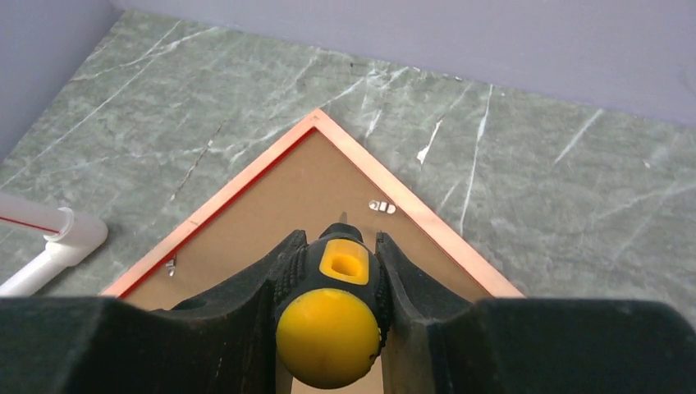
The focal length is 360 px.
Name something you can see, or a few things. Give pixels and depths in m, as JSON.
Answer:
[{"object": "screwdriver", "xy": [330, 332], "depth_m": 0.084}]

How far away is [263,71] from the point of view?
408mm

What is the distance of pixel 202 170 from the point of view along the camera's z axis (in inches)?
14.70

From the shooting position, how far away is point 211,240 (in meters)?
0.326

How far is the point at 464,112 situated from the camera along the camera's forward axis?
32.7 cm

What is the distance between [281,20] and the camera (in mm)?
395

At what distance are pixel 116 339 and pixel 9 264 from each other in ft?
1.634

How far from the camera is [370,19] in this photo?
336 mm

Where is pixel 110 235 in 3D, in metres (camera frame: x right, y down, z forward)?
(-0.255, 0.042, 0.369)

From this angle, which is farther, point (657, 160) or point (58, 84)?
point (58, 84)

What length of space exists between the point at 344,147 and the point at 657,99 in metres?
0.252

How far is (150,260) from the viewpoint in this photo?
329 mm

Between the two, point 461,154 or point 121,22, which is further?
point 121,22

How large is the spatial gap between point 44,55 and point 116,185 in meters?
0.252

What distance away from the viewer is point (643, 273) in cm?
24.7

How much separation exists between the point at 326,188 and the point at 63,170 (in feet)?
1.118

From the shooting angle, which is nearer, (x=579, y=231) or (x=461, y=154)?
(x=579, y=231)

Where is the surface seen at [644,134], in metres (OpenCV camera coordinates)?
(0.233, -0.049, 0.283)
